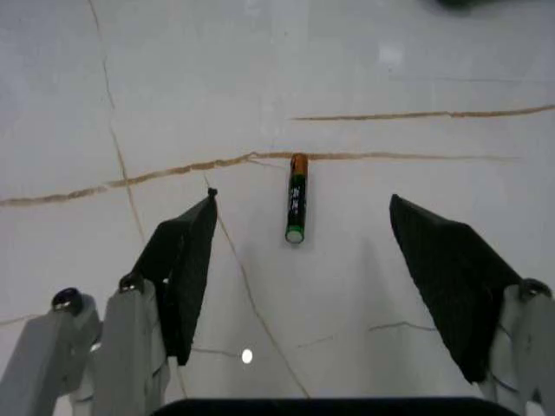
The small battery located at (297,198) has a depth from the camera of 14 cm.
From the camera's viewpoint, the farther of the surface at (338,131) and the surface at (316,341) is the surface at (338,131).
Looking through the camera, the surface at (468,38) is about 23 cm away.
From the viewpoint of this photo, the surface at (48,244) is 14 cm away.
